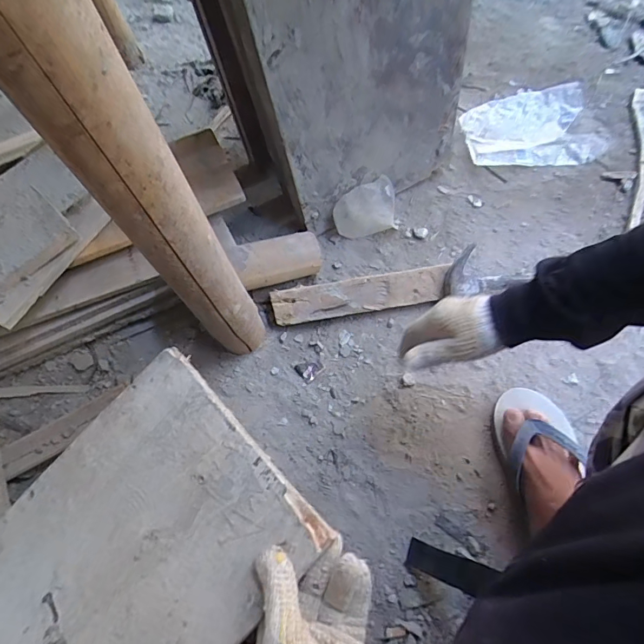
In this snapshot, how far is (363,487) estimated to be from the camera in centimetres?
58.1

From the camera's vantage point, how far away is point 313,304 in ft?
2.198

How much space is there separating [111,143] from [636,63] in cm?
102.5

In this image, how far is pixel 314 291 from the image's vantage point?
67.0cm

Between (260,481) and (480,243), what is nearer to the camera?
(260,481)

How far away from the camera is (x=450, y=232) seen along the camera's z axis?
748mm

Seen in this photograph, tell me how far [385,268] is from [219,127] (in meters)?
0.486

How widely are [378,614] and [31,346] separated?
24.10 inches

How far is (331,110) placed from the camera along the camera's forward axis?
0.591 metres

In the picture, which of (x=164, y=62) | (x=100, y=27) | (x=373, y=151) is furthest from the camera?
(x=164, y=62)

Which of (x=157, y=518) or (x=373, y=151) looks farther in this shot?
(x=373, y=151)

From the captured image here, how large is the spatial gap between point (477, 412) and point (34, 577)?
1.791 feet

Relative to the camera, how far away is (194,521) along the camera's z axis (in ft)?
1.204

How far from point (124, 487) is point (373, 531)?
32.3cm

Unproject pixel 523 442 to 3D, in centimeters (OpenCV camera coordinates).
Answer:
(25.9, 15.6, 55.1)

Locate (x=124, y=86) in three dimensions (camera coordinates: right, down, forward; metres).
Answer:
(-0.129, -0.154, 0.279)

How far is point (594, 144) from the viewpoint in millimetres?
778

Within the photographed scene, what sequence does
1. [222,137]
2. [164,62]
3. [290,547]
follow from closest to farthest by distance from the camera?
1. [290,547]
2. [222,137]
3. [164,62]

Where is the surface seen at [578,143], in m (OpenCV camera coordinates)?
(0.470, -0.327, 0.784)

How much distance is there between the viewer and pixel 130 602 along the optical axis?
357 millimetres

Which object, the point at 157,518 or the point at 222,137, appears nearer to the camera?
the point at 157,518

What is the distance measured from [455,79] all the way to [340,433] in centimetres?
56.2

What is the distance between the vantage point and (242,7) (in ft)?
1.517
